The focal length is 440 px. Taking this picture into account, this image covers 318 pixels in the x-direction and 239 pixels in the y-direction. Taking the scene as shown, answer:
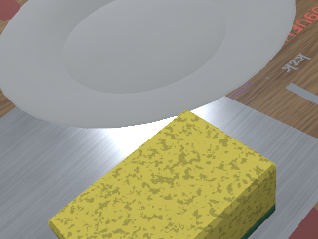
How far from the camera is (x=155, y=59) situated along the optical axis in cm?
32.9

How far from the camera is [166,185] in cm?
20.5

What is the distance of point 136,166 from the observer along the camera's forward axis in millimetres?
217

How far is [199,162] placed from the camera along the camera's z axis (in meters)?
0.211

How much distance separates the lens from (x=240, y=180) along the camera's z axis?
19.9cm

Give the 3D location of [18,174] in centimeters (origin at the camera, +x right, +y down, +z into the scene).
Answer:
(-9.1, 3.6, 28.1)

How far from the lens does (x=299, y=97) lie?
0.282m

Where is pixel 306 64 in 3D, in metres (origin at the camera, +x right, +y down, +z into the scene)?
(0.100, -0.037, 0.302)

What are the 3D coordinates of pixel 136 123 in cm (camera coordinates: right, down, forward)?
(-1.3, 0.2, 26.2)

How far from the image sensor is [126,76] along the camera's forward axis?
0.323m

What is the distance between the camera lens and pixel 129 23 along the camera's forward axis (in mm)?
371

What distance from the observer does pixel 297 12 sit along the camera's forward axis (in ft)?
1.126
